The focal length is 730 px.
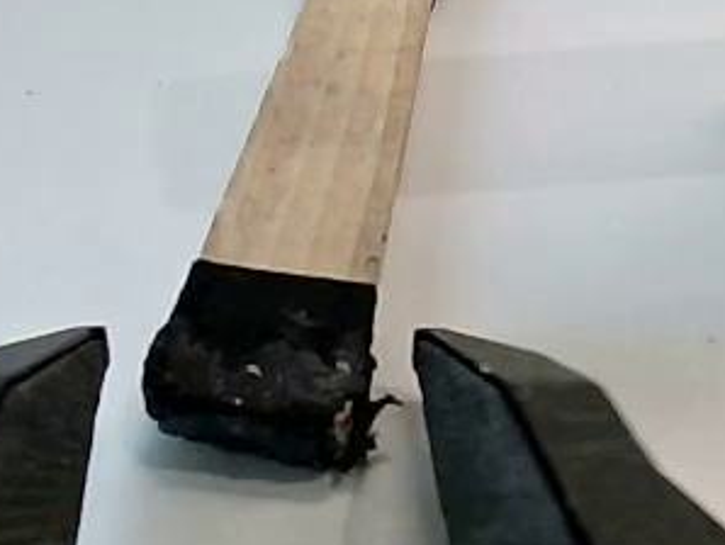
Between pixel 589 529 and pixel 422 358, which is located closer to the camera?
pixel 589 529

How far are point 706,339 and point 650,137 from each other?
49mm

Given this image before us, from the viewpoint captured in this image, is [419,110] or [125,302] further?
[419,110]

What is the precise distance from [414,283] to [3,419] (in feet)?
0.234

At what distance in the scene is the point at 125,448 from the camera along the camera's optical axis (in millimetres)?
98

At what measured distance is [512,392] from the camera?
0.077 m

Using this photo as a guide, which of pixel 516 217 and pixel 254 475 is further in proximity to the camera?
pixel 516 217

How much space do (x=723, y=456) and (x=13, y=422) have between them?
0.085 m

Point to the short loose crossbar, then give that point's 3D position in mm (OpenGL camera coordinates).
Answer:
(322, 127), at (-7, 25, -126)

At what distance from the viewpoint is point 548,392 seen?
7.7 cm

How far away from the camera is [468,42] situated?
16.9cm

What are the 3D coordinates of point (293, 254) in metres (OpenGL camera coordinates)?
(-0.010, 0.003, -0.107)

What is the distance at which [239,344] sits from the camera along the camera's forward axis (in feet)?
0.315

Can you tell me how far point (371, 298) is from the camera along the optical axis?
4.01 inches

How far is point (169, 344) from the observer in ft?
0.313

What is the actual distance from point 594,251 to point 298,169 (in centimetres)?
5.0

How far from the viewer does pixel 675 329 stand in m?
0.114

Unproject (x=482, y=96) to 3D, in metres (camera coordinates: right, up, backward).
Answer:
(0.024, 0.036, -0.156)
